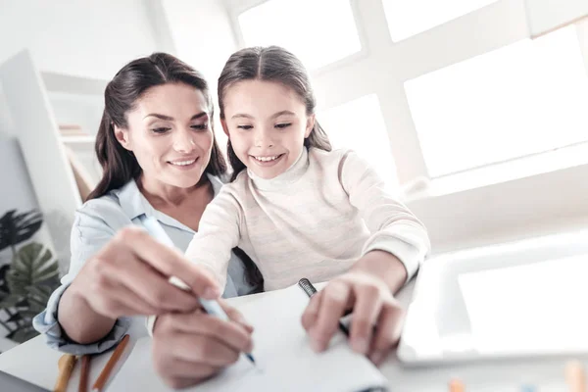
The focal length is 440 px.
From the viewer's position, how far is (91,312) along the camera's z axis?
332mm

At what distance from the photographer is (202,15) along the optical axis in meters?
0.55

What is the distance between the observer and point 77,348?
33 centimetres

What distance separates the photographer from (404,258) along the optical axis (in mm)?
312

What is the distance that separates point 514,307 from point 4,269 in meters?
0.60

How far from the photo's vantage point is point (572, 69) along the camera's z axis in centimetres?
52

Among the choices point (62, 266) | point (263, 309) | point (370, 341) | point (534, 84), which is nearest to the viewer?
point (370, 341)

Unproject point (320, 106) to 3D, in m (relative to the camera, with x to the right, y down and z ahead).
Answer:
(0.03, -0.11, 0.53)

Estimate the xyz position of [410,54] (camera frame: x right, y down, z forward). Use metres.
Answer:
(0.11, -0.13, 0.40)

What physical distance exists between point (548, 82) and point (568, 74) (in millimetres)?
45

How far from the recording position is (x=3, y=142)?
21.5 inches

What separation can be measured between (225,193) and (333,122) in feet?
0.56

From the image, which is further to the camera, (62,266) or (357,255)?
(62,266)

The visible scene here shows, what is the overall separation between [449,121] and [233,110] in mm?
238

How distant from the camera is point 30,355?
1.20 ft

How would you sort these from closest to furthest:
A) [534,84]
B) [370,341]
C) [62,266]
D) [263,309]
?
1. [370,341]
2. [263,309]
3. [534,84]
4. [62,266]

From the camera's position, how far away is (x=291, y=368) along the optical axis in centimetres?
21

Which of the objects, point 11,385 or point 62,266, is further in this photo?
point 62,266

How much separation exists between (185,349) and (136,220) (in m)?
0.36

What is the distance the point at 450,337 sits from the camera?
0.69 feet

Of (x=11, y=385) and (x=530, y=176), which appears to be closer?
(x=11, y=385)

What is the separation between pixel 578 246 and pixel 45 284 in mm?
592

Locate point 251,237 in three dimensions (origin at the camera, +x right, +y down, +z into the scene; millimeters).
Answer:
(-48, 47, 492)
